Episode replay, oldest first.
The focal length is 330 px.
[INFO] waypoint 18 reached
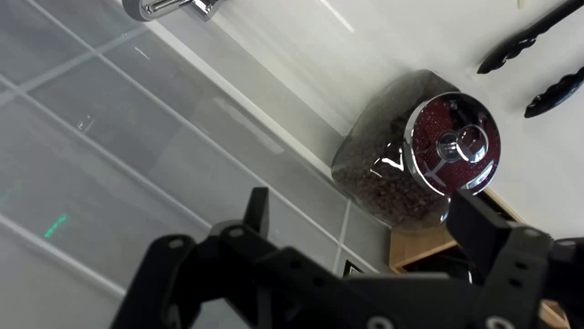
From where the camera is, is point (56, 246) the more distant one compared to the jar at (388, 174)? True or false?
False
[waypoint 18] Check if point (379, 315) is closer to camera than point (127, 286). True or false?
True
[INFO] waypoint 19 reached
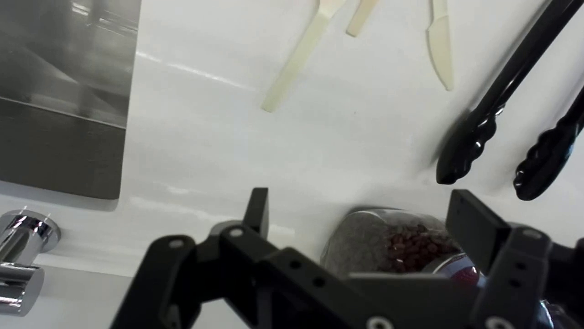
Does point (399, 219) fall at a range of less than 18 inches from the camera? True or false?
True
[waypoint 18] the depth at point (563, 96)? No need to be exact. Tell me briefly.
Point (563, 96) lies at roughly 18 inches from the camera.
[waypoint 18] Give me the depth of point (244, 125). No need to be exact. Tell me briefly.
Along the camera's viewing axis, point (244, 125) is 20 inches out.
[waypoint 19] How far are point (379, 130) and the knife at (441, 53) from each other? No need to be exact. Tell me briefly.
Point (379, 130) and the knife at (441, 53) are 3 inches apart.
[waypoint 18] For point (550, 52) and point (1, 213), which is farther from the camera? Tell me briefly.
Of point (550, 52) and point (1, 213), the one farther from the camera is point (550, 52).
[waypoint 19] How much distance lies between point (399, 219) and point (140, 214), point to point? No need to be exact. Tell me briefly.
The vector from point (399, 219) to point (140, 214) has a length of 10 inches.
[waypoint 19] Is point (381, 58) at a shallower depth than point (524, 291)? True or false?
False
